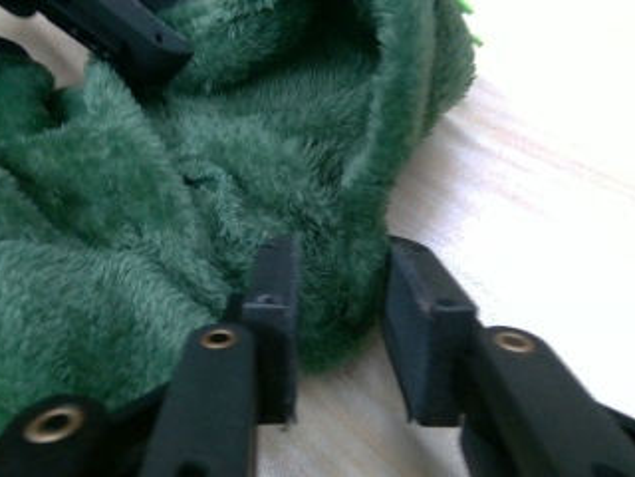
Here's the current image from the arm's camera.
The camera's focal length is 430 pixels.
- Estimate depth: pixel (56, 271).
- 0.088m
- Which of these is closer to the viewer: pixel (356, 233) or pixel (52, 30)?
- pixel (356, 233)
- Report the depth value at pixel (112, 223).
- 0.109m
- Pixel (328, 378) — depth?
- 0.112m
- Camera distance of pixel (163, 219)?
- 0.106m
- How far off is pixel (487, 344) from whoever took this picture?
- 0.067m
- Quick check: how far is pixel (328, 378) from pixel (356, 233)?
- 0.041m
